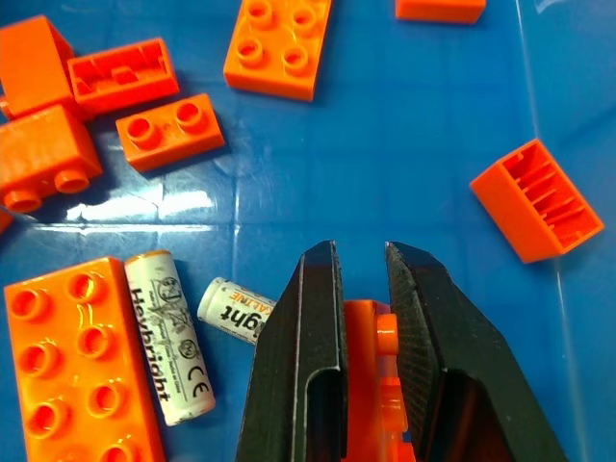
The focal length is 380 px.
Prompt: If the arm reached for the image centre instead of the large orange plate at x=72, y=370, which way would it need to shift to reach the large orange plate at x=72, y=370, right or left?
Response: left

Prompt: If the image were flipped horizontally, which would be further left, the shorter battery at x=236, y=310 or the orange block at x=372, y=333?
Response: the orange block

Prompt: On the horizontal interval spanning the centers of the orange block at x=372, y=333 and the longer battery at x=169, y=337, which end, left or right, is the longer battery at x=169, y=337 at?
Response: left

